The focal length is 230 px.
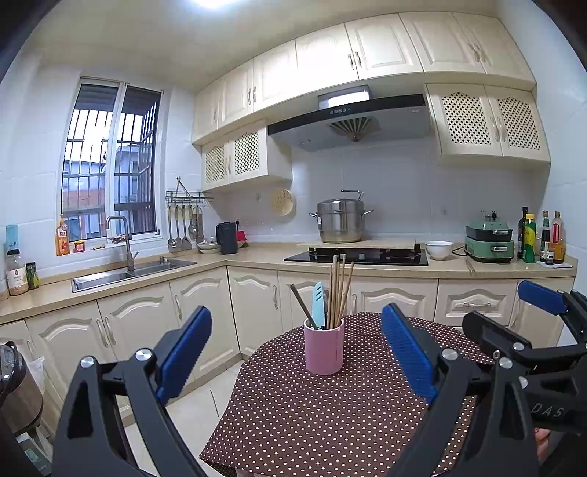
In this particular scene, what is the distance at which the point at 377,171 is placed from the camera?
1362 mm

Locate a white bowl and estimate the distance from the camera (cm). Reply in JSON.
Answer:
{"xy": [438, 250], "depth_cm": 91.8}

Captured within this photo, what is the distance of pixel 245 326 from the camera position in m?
1.401

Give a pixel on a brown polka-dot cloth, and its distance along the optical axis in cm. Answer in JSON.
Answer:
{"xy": [312, 410], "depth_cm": 31.0}

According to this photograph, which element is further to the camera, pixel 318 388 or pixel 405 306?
pixel 405 306

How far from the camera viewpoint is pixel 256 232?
194.7cm

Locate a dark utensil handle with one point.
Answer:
(303, 306)

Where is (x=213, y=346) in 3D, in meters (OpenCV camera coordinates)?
(-0.523, 0.648, 1.279)

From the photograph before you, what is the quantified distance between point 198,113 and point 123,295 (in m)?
1.570

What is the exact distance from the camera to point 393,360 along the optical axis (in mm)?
420

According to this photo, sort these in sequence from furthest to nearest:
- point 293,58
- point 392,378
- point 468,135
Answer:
point 293,58, point 468,135, point 392,378

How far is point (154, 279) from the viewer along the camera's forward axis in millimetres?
960

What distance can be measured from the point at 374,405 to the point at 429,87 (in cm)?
135.4

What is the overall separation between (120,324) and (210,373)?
707 mm

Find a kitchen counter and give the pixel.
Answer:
(256, 257)

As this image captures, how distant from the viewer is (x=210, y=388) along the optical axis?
3.739ft

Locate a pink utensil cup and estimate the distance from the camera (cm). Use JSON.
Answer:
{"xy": [324, 347], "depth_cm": 39.6}

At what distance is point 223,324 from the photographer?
135.9cm

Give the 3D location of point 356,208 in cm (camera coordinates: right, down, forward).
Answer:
(32.8, -20.0, 118.6)

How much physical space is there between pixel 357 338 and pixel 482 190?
1.228 m

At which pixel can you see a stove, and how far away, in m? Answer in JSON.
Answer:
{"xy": [356, 254], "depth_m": 1.103}

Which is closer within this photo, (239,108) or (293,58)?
(293,58)

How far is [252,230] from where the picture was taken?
196.3cm
